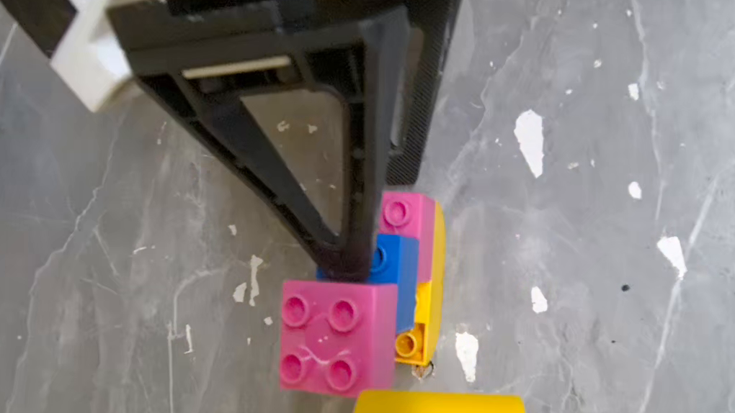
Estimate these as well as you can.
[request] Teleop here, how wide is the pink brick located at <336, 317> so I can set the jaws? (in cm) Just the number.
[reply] 3.8
